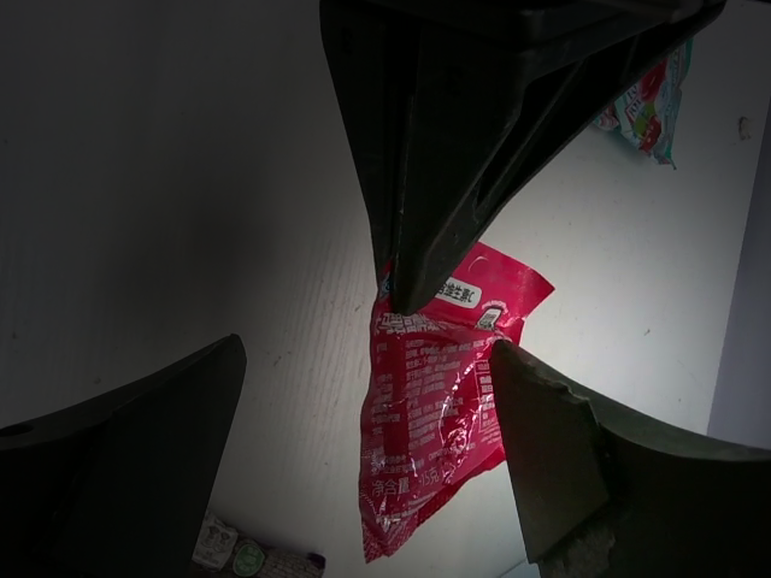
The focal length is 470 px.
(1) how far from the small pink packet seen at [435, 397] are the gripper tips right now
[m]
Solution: 0.027 meters
